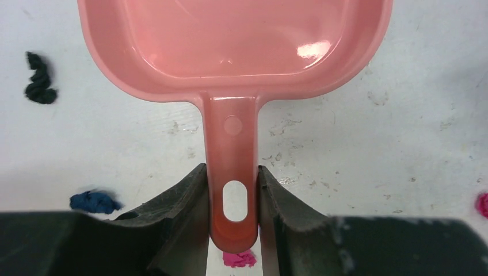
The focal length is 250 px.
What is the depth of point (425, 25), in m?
0.287
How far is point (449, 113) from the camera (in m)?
0.296
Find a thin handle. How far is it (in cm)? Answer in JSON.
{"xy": [229, 113], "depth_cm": 11.7}
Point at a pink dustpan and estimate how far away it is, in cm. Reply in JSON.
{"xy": [224, 54], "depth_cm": 13.9}
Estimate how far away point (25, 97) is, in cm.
32.8
